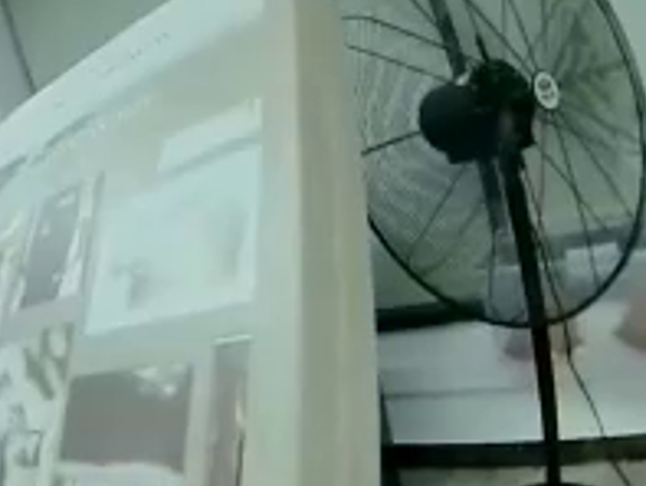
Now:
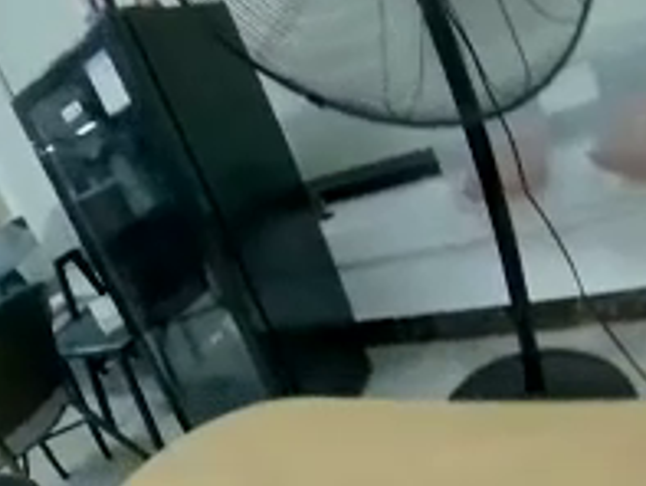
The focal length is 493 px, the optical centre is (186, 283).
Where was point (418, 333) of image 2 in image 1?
[445, 460]
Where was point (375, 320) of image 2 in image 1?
[411, 444]
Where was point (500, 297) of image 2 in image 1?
[528, 434]
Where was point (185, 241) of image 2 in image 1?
hidden
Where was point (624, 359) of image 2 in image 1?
out of view
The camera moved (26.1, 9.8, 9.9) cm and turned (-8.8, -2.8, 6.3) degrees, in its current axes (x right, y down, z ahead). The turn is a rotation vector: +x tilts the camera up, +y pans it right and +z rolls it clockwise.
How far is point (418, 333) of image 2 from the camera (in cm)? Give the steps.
Same point in image 1: (445, 460)
Lens distortion: too large to triangulate
Estimated depth: about 128.1 cm
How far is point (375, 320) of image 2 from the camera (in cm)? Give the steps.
Same point in image 1: (411, 444)
Lens distortion: too large to triangulate
Estimated depth: about 134.5 cm
